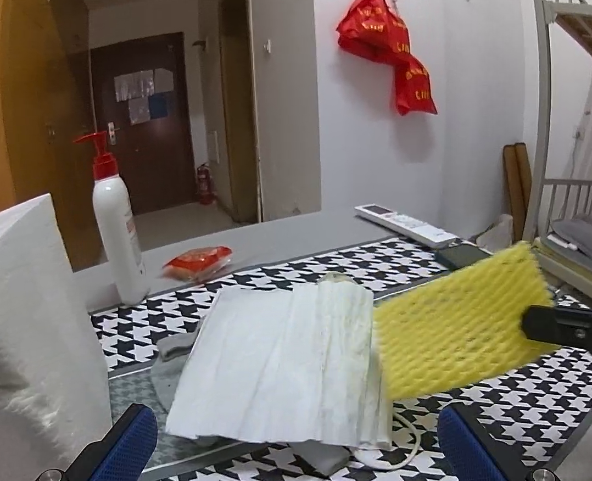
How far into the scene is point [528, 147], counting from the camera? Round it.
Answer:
192 cm
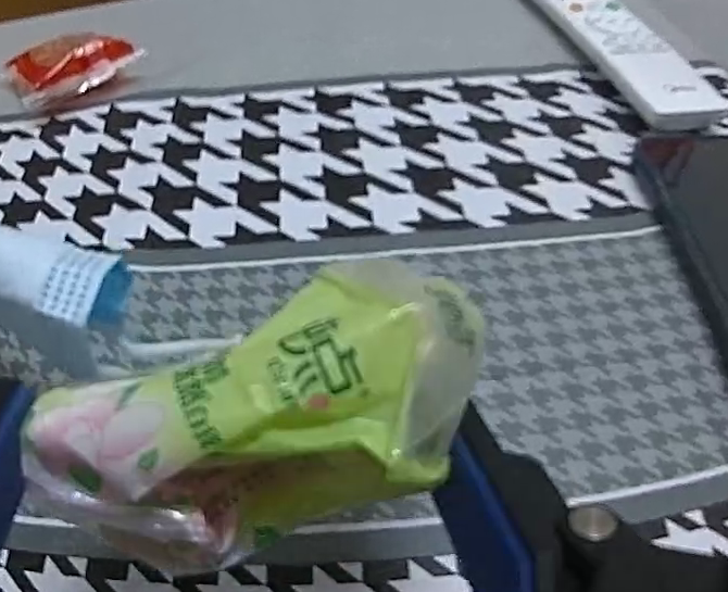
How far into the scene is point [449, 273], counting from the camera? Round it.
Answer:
24 cm
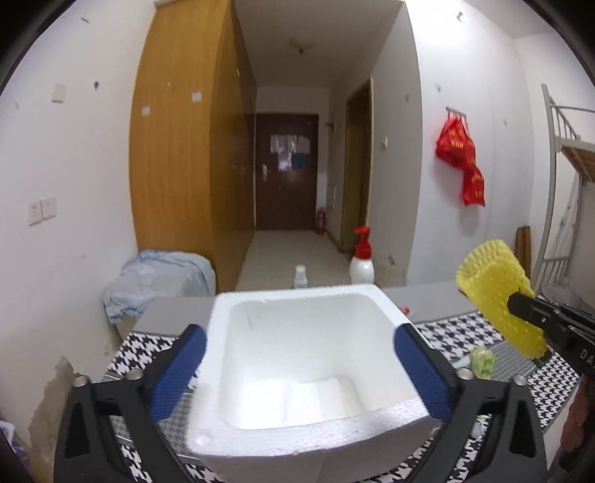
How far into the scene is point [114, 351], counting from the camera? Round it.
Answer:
92 cm
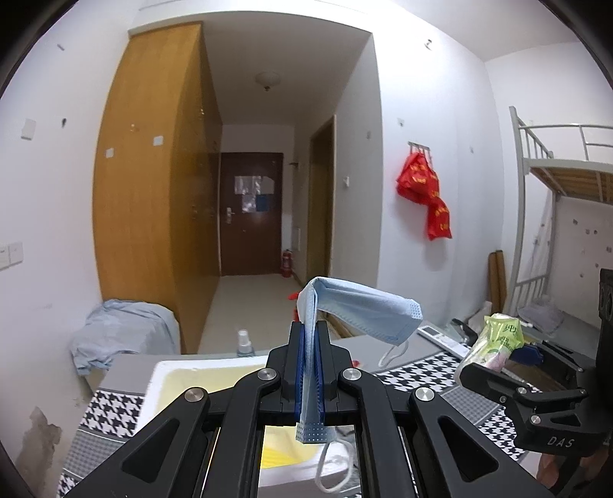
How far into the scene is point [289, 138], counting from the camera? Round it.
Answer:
357 cm
